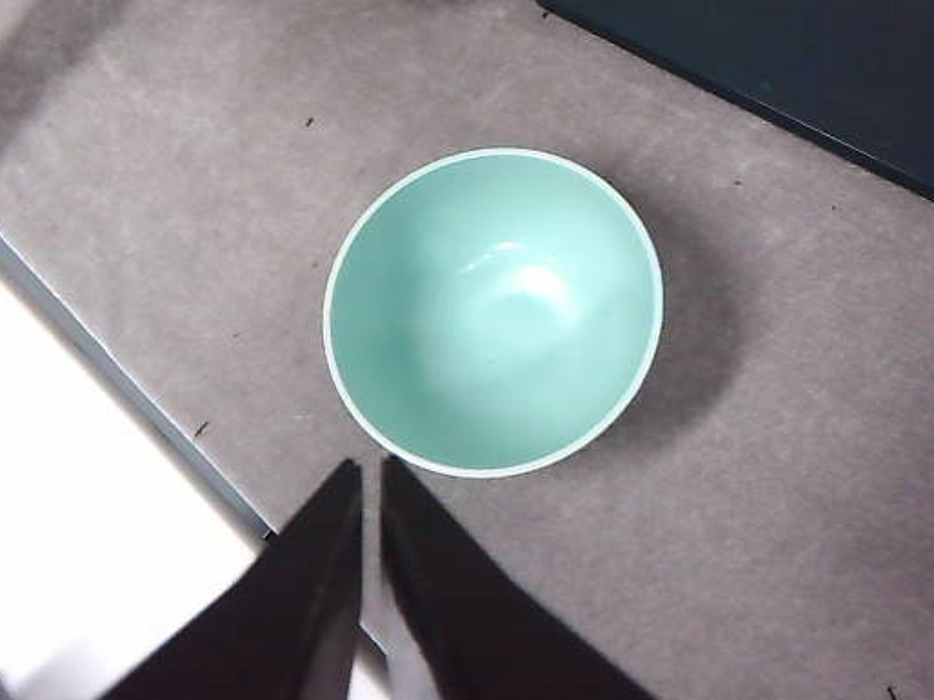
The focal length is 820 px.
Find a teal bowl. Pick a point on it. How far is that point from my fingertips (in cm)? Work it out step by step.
Where the fingertips would meet: pixel (373, 485), depth ≈ 12.3 cm
Teal bowl: pixel (495, 291), depth ≈ 33.8 cm
Forward = object depth − fingertip depth = 33.8 − 12.3 = 21.5 cm
Right of the fingertips ≈ 5.2 cm
Down from the fingertips ≈ -2.8 cm
Total distance = √(forward² + right² + down²) = √(21.5² + 5.2² + (-2.8)²) = 22.3 cm
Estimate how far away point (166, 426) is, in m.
0.385
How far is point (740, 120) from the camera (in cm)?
32.8
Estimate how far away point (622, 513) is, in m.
0.300
